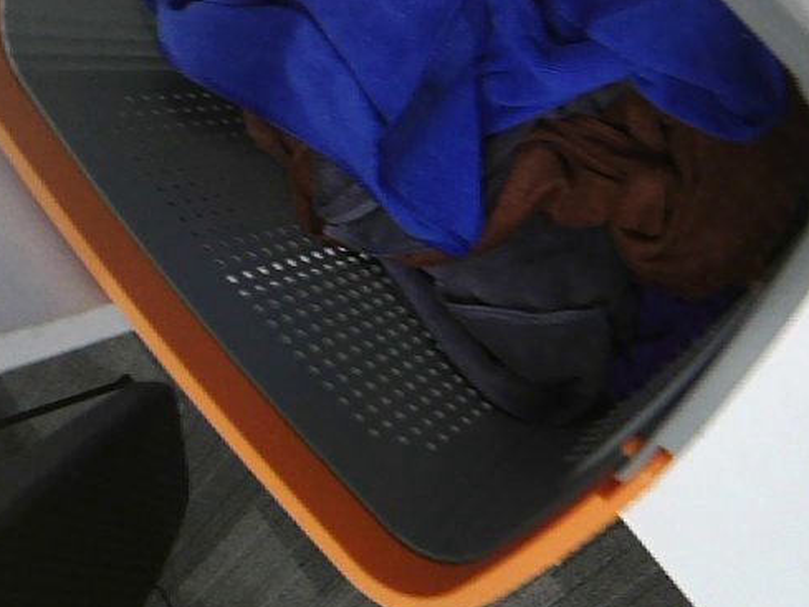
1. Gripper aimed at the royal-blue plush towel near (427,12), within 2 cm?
No.
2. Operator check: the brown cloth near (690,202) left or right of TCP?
Right.
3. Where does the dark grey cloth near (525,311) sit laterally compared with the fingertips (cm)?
1.4 cm to the right.
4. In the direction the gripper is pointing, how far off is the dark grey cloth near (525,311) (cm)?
Roughly 25.8 cm.
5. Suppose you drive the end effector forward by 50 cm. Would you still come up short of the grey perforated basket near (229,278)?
No.
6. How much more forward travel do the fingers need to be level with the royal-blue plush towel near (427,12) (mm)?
Roughly 328 mm.
